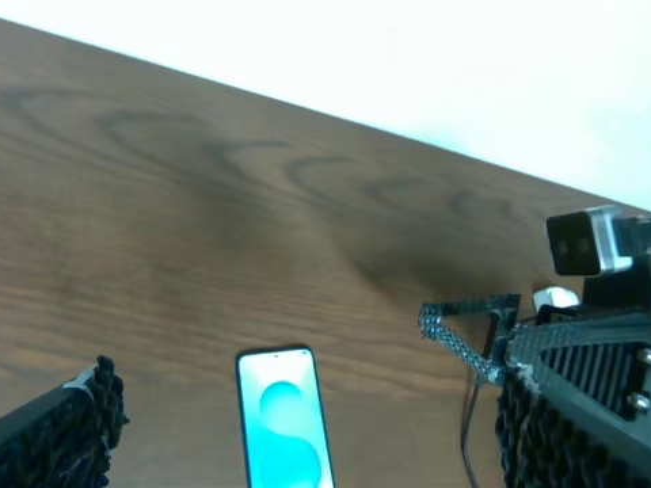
### Checking: how far is the surface at column 252, row 259 from my camera right now? Answer in a sentence.
Its depth is about 45.1 cm.

### Who is nearer to the camera, the surface at column 243, row 136 or the surface at column 182, row 319? Answer in a sentence.
It looks like the surface at column 182, row 319 is nearer.

### Which has the larger depth value, the surface at column 311, row 221 or the surface at column 436, row 228? Tell me briefly.
Farther: the surface at column 436, row 228

### Measure the straight-line distance from the surface at column 252, row 259 to the surface at column 436, row 228. Answer in a sentence.
I'd say 25.9 cm.

### please estimate depth for the surface at column 419, row 201
Answer in a sentence.
The depth is 59.2 cm.

